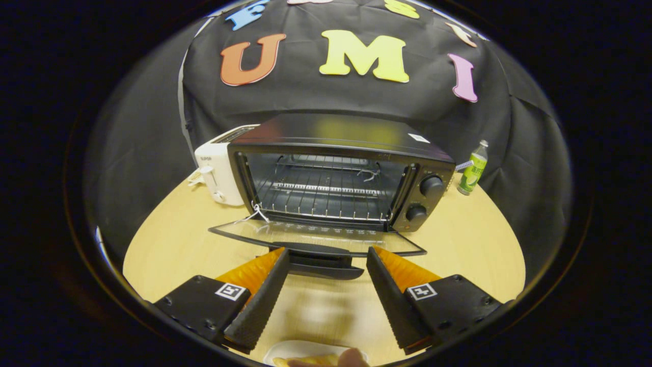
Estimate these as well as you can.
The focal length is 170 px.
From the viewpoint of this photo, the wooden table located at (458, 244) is 261 millimeters away.
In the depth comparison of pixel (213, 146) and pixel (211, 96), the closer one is pixel (213, 146).
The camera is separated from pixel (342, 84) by 481 millimeters.
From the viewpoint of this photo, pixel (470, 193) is 409 millimeters away.
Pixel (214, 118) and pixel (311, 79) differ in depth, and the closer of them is pixel (311, 79).
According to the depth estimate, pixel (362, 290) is 209 millimeters from the camera.
